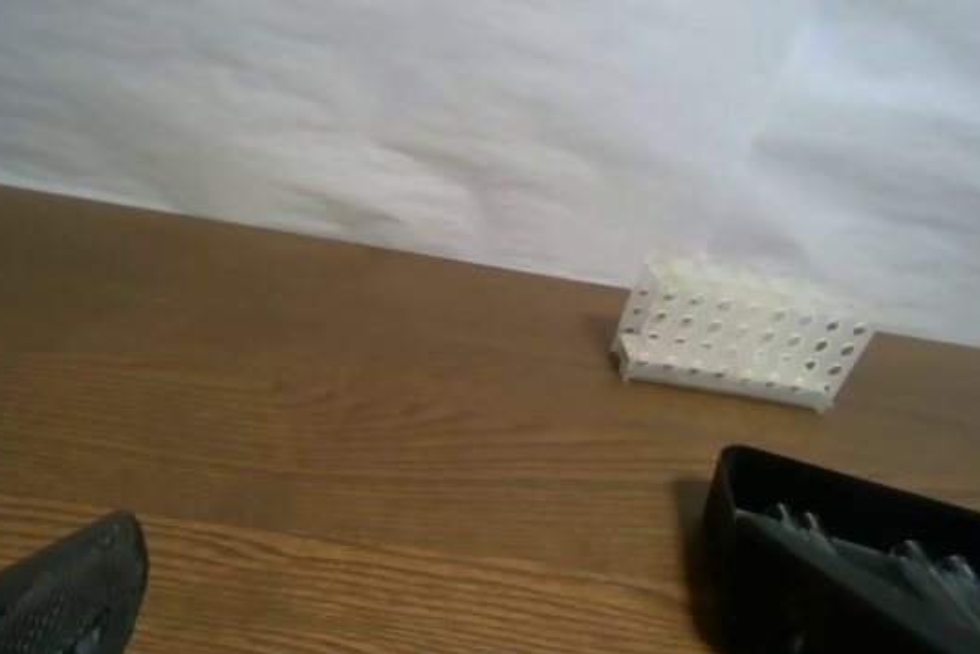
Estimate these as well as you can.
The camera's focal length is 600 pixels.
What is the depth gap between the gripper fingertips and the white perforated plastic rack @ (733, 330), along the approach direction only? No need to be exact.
Around 36 centimetres
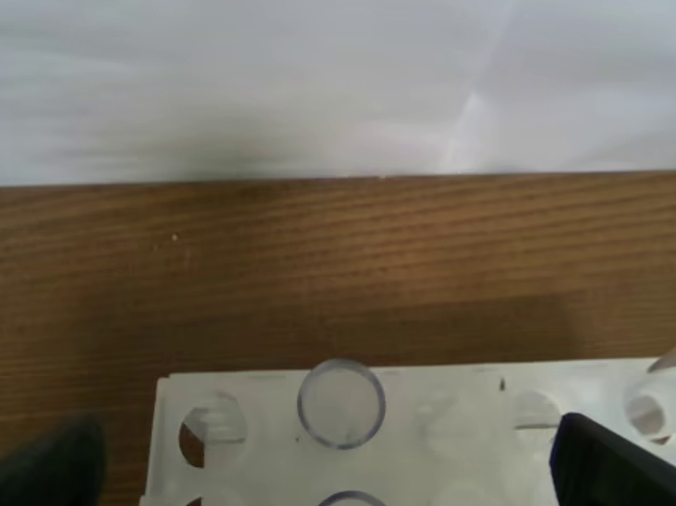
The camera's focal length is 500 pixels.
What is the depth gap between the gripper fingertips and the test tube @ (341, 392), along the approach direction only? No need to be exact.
Around 3 centimetres
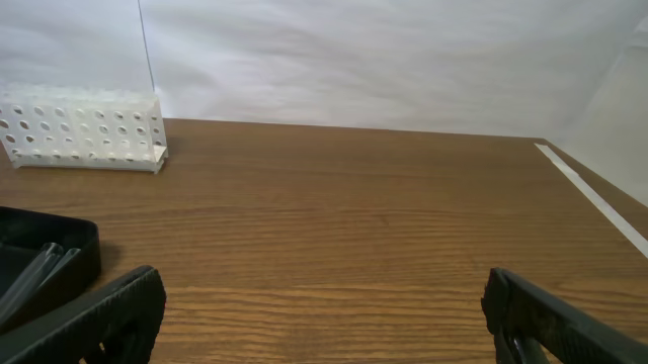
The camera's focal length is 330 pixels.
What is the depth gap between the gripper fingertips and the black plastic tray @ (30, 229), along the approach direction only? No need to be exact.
Around 18 centimetres
